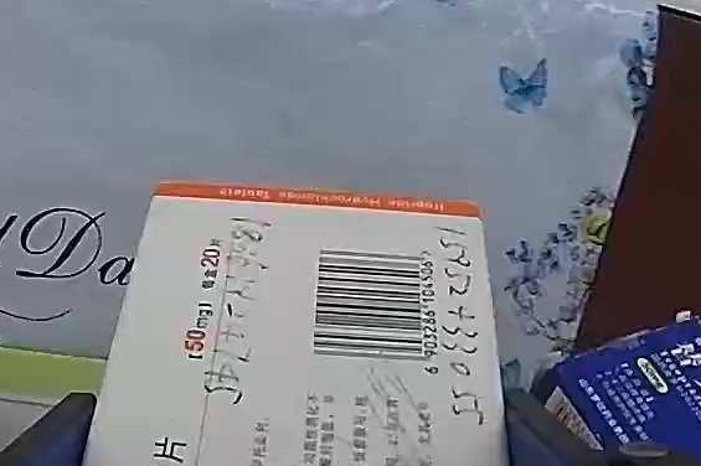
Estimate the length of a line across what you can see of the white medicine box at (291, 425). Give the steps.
True span ≈ 6.1 cm
Edges: (93, 419), (504, 433)
Span in the image = √((504 − 93)² + (433 − 419)²) = 411 px
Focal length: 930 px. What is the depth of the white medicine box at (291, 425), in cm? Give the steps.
Depth = focal length × true span / span in the image = 930 × 6.1 / 411 = 13.8 cm
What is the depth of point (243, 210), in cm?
16.8
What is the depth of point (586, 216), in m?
0.32
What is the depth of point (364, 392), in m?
0.14
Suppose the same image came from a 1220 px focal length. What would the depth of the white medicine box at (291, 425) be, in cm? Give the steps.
Depth = focal length × true span / span in the image = 1220 × 6.1 / 411 = 18.1 cm
